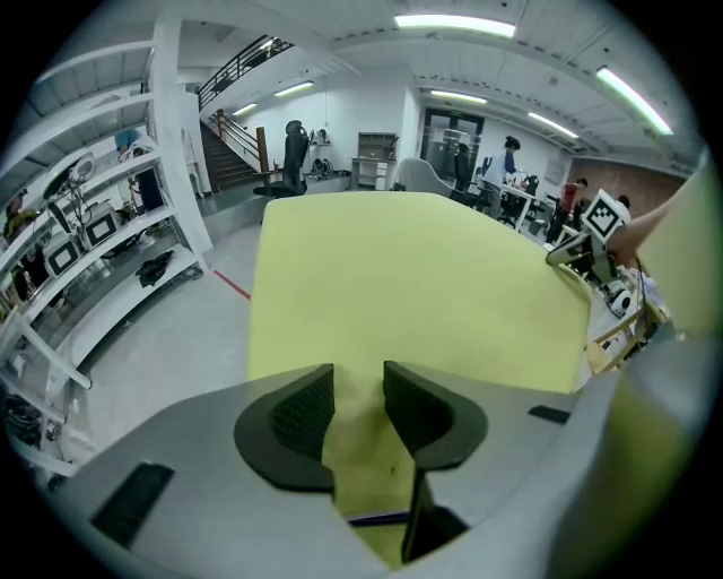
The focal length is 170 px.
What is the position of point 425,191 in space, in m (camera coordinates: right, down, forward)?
(0.519, -0.705, 1.162)

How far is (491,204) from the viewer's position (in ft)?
6.637

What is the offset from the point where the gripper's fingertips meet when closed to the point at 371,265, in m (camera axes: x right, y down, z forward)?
(0.008, -0.075, 0.090)

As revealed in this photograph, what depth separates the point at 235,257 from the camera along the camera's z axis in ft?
4.484

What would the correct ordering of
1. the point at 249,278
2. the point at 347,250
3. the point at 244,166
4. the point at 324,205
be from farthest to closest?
the point at 244,166
the point at 249,278
the point at 324,205
the point at 347,250

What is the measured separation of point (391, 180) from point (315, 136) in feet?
6.925

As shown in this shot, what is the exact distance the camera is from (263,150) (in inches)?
117.42

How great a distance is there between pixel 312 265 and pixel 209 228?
2164 millimetres

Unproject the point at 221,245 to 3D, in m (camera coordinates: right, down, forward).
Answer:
(-1.468, -0.403, 1.524)

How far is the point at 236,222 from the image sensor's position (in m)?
1.784

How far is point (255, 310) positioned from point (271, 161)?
6.123m

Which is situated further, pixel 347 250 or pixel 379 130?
pixel 379 130

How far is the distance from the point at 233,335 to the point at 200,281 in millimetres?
738

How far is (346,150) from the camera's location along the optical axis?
131.85 inches

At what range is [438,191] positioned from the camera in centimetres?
112.6

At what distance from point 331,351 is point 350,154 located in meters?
4.434

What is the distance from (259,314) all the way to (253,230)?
214.9 centimetres

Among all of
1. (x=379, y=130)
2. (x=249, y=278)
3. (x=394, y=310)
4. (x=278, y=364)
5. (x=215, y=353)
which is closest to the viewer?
(x=278, y=364)

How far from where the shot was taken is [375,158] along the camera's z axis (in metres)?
3.085

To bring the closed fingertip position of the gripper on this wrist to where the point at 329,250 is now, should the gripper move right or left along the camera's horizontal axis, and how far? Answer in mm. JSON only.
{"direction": "left", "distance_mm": 46}

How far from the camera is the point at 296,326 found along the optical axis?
131mm

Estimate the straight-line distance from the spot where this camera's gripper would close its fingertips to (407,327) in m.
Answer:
0.046

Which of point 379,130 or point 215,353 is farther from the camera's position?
point 379,130

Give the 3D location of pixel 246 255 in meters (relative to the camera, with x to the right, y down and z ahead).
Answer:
(-1.026, -0.260, 1.394)

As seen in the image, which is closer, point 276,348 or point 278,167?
point 276,348

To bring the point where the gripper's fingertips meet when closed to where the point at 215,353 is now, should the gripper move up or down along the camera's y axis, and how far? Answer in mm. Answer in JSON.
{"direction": "down", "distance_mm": 321}

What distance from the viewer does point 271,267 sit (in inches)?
7.25
